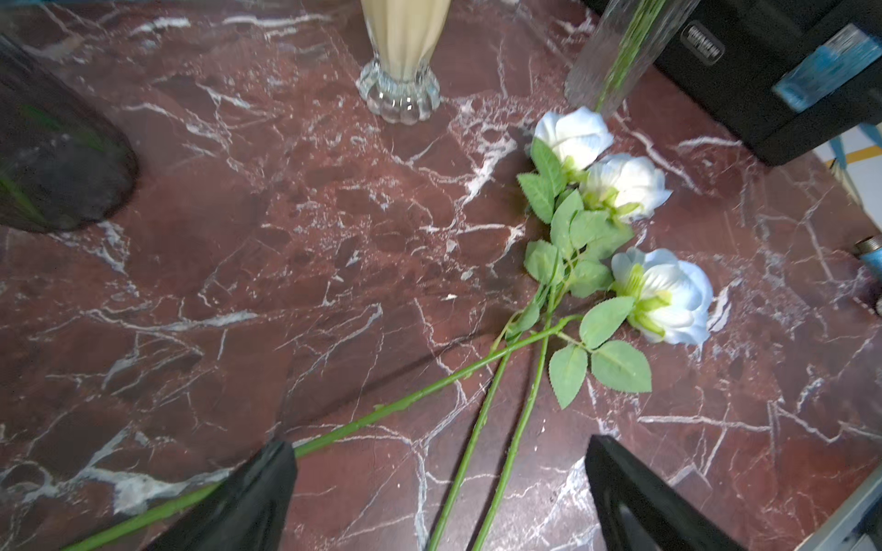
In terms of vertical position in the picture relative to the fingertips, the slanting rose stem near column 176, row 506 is further down.
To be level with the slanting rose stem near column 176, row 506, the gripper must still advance 5.3 centimetres.
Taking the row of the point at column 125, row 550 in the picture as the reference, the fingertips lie above it.
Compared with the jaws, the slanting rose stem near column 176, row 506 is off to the left.
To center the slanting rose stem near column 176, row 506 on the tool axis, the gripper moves 17.2 centimetres left and 12.9 centimetres down.
